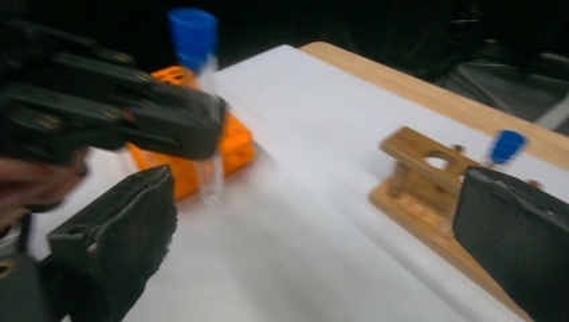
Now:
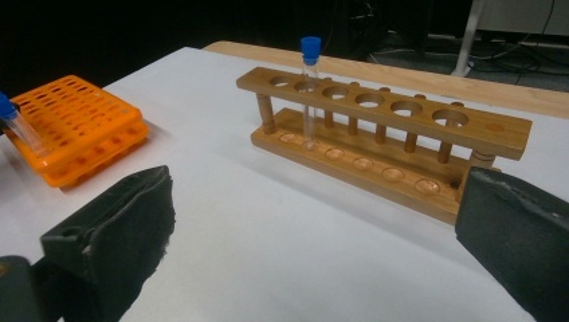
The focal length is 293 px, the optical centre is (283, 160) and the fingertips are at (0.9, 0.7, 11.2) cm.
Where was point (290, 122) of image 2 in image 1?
[419, 188]
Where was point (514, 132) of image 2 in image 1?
out of view
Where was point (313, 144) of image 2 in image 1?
[449, 228]
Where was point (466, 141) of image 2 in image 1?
out of view
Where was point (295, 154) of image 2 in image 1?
[424, 235]
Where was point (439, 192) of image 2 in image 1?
out of view
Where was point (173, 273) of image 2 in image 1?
out of view
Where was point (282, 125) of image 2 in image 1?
[409, 190]
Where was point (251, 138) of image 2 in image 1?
[369, 196]
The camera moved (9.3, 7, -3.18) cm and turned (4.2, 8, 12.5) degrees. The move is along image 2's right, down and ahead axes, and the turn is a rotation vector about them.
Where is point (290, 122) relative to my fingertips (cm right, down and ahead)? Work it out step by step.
Match in image 1: (419, 188)
Lens distortion: small
Corrected for the turn = (419, 188) rotated by (-4.2, -8, -12.5) degrees = (378, 183)
Parallax in x = 378 - 290 = 88 px
Pixels from centre = 378 - 283 = 95 px
Depth = (focal length * move right - pixels from centre * move ahead) / parallax = (293 * 9.3 - 95 * (-3.18)) / 88 = (2724.9 - (-302.1)) / 88 = 3027 / 88 = 34.4 cm
Right of the camera = (x - centre x) * depth / focal length = (290 - 283) * 34.4 / 293 = 0.8 cm
Down from the camera = (y - centre y) * depth / focal length = (122 - 160) * 34.4 / 293 = -4.5 cm
From the fingertips = (right, down, depth) - fingertips = (0.8, -4.5, 34.4) - (0.9, 0.7, 11.2) = (-0.1, -5.2, 23.2) cm
Between the fingers? no
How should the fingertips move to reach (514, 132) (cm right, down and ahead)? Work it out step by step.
Match in image 1: out of view, so can't triangulate
Depth ~ 18.2 cm
Right of the camera ~ 14.5 cm
Down from the camera ~ -1.8 cm
From the fingertips = (right, down, depth) - fingertips = (14.5, -1.8, 18.2) - (0.9, 0.7, 11.2) = (13.6, -2.5, 7.0) cm
Between the fingers? no
